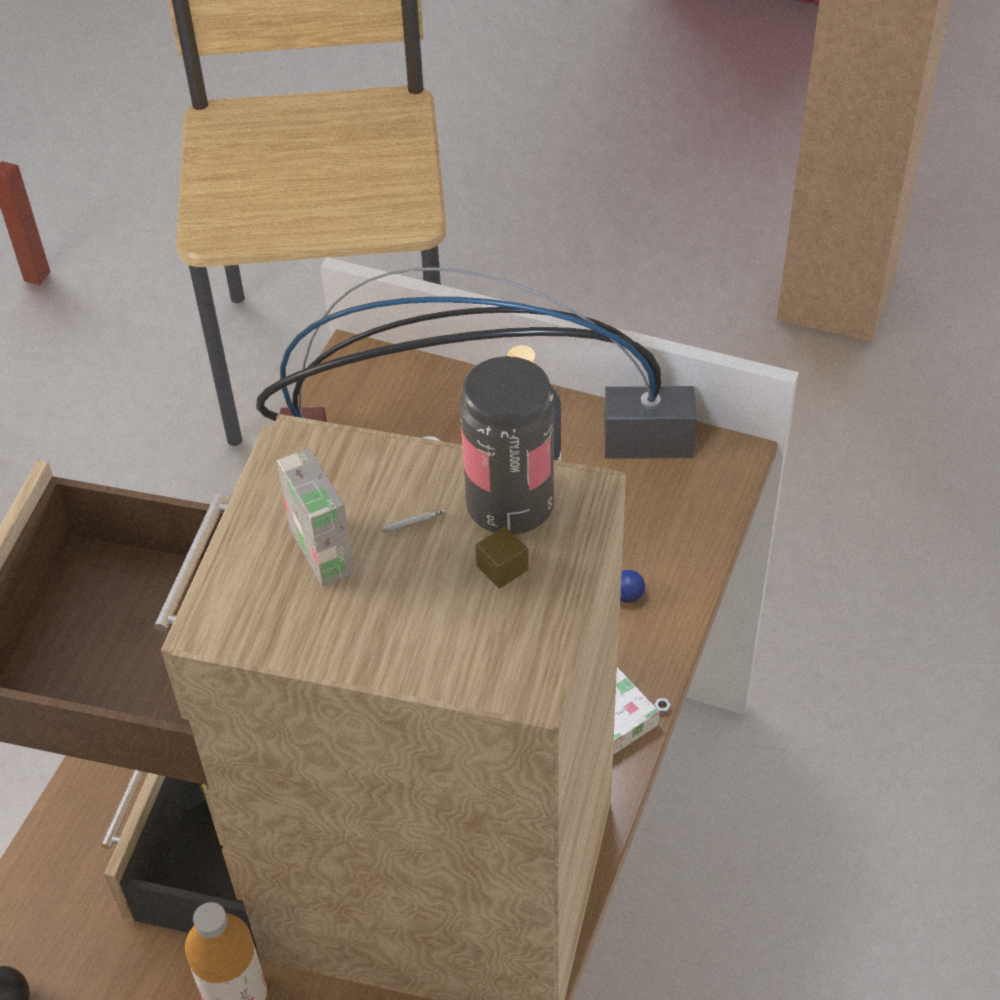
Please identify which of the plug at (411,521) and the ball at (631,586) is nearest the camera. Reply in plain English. The plug, it seems.
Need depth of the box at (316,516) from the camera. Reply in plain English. That's 1.32 m.
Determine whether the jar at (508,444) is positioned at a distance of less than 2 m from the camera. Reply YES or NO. YES
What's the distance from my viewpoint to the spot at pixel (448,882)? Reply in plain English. It's roughly 1.52 m from the lens.
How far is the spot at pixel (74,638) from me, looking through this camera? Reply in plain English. That's 1.62 m.
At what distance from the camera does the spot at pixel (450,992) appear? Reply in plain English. Looks like 1.70 m.
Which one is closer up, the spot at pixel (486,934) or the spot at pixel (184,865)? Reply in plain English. I'd say the spot at pixel (486,934).
